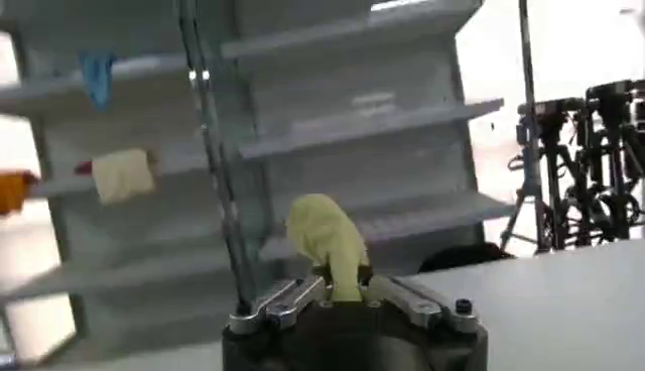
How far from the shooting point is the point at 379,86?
144.2 centimetres

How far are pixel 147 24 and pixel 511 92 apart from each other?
1.65m

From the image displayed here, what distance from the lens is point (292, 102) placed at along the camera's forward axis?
1.45m

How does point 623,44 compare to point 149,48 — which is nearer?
point 149,48

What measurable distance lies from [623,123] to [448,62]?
712 millimetres

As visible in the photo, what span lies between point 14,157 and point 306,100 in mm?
1542

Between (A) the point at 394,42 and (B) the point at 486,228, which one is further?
(B) the point at 486,228

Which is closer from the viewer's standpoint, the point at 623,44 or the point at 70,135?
the point at 70,135

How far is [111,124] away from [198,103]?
73.7 centimetres

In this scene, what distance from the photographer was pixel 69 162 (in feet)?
4.80

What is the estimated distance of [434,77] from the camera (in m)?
1.44

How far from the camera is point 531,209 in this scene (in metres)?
1.40

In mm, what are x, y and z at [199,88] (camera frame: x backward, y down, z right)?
(-961, -294, -361)

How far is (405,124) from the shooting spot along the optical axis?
1086mm

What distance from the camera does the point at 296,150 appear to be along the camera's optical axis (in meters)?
1.45

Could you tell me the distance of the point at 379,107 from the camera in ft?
4.76

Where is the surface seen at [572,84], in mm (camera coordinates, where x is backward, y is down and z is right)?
(-1647, -527, 1246)

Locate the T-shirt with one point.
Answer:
(327, 242)
